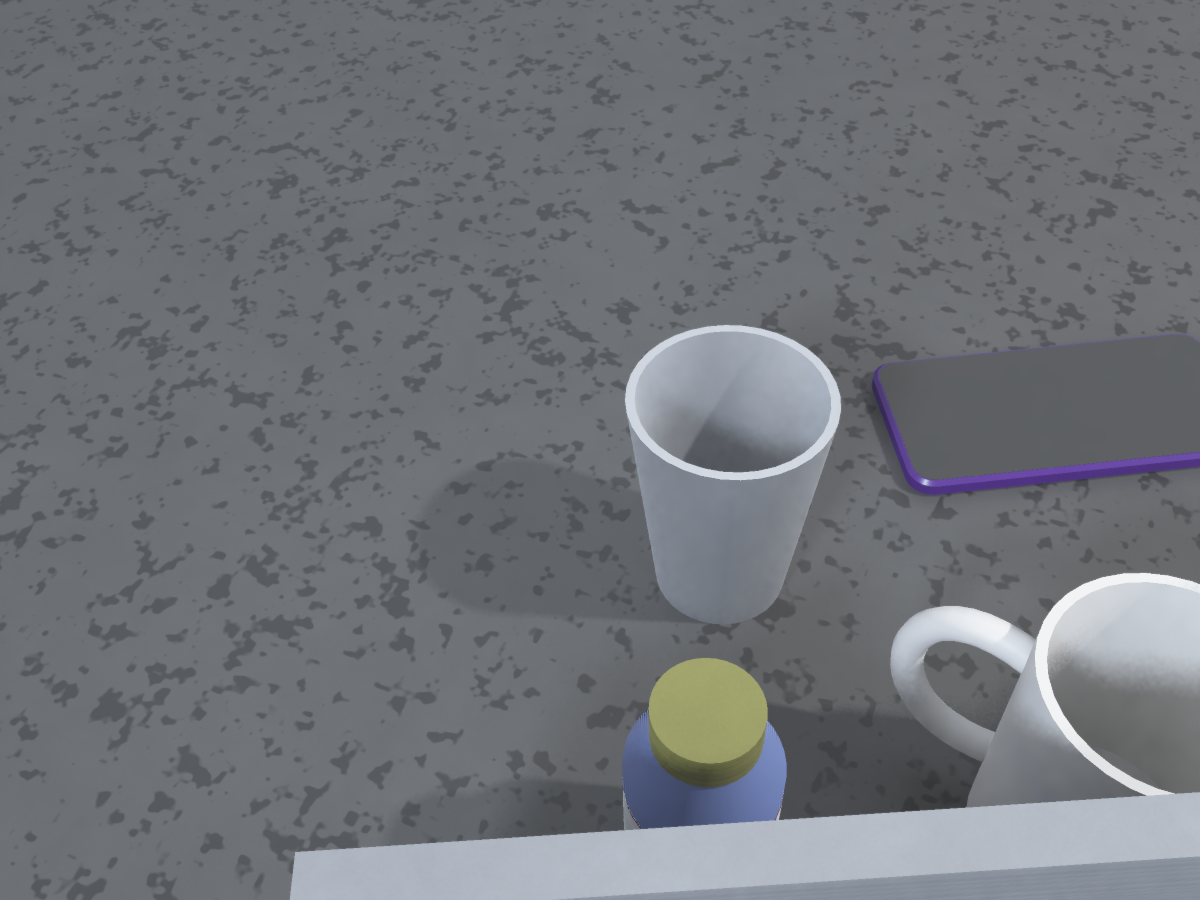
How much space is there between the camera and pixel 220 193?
0.615 meters

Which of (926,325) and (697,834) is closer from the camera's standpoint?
(697,834)

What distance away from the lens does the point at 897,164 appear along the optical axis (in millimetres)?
615

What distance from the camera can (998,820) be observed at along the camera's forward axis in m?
0.259

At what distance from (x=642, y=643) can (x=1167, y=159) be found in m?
0.388

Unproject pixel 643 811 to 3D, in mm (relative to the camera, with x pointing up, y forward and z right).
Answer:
(-95, 320, 11)

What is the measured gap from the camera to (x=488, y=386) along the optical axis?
0.519 metres

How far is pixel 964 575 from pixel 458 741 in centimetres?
19.2

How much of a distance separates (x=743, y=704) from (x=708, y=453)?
0.145m

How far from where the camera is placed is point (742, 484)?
1.188 ft

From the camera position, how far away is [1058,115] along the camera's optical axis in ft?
2.097

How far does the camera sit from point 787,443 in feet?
1.378

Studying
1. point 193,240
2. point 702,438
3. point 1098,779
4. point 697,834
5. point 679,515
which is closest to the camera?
point 697,834

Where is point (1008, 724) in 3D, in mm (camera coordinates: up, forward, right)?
(-76, 339, 114)

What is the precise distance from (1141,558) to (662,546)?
183 millimetres

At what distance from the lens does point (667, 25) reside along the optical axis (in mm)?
711

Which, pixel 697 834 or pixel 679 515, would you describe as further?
pixel 679 515
